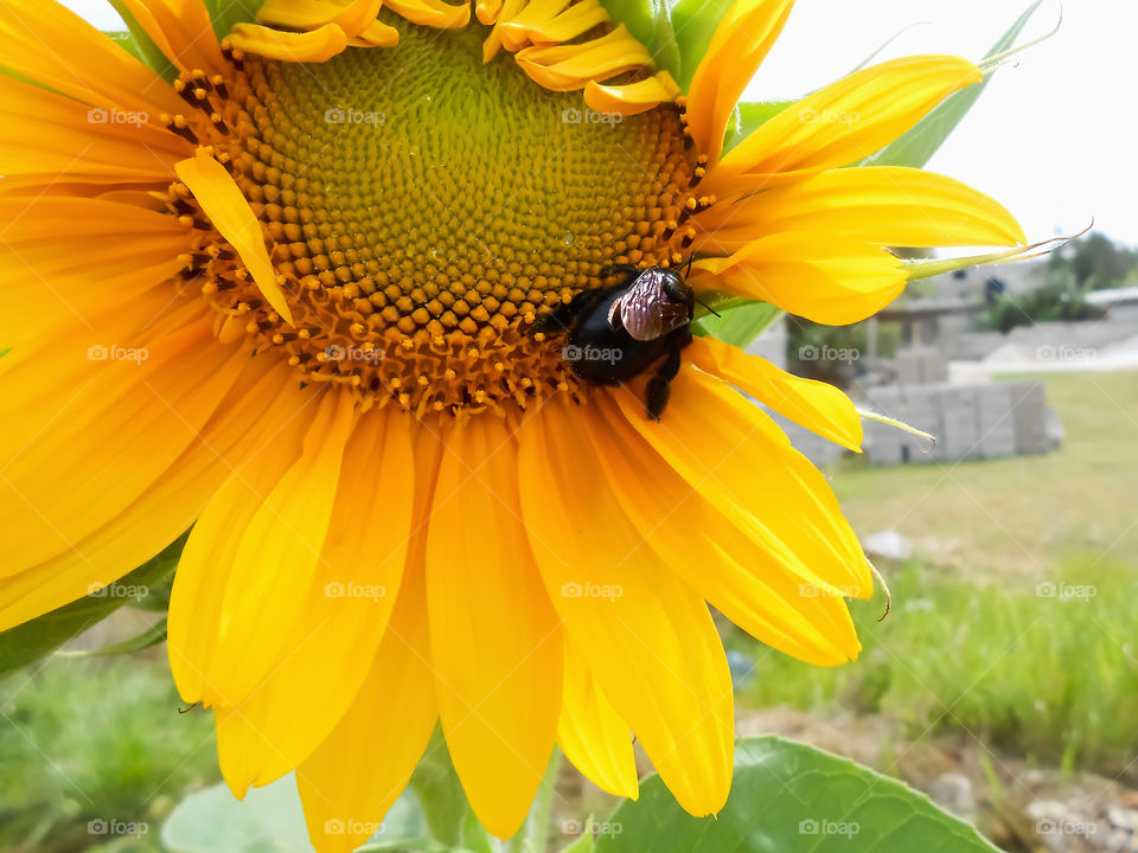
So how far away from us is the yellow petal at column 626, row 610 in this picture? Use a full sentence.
Measured from the camera, the yellow petal at column 626, row 610 is 166 mm away.
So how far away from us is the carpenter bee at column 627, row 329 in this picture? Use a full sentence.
Measured from the camera, the carpenter bee at column 627, row 329 is 161 mm away.
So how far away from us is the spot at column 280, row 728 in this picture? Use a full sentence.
Measured from the camera, the spot at column 280, row 728 is 153 mm away.
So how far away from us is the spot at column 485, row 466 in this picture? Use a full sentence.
Measured from the camera, the spot at column 485, row 466 is 179 mm away.
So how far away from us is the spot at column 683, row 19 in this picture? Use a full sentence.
Measured from the camera, the spot at column 683, row 19 is 172 mm away.
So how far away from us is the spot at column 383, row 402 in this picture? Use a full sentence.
Measured from the camera, the spot at column 383, row 402 is 179 mm away.
